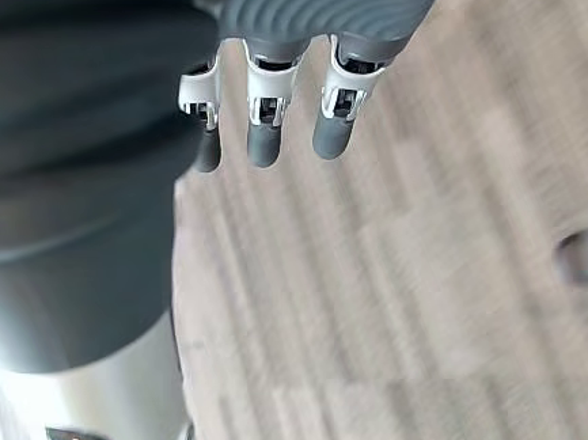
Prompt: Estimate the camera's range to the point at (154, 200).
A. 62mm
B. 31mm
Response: A

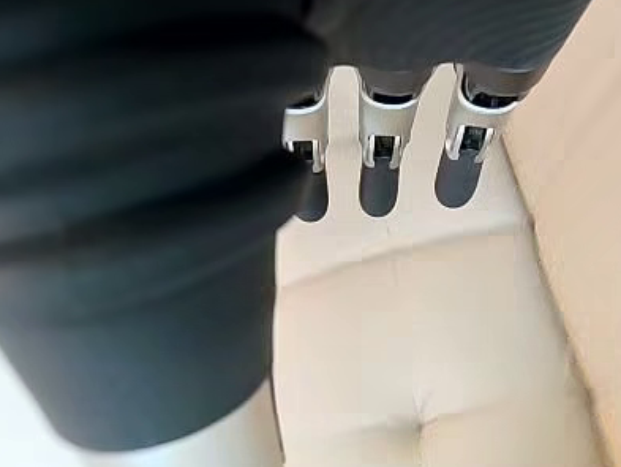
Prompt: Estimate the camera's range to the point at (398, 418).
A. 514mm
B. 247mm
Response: A

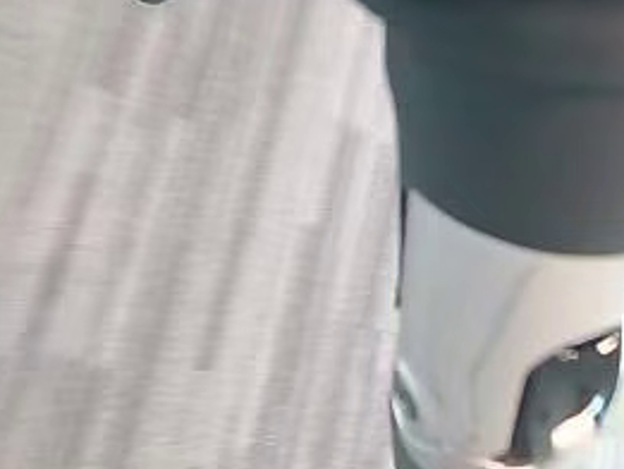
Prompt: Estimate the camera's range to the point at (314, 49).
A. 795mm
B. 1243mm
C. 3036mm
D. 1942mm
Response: A

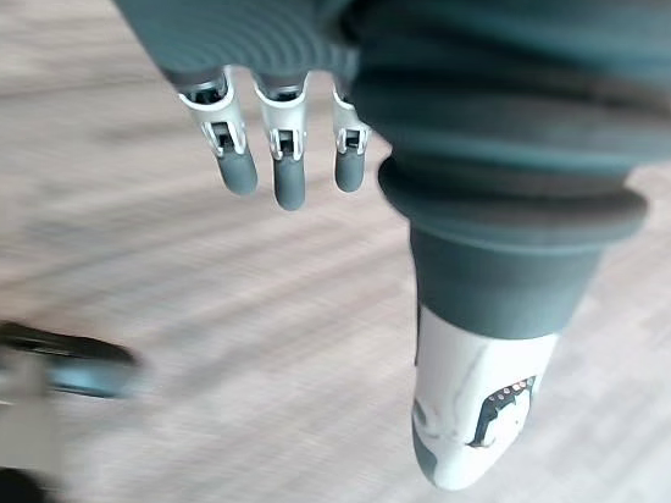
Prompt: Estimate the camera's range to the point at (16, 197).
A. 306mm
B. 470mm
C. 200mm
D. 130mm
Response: B

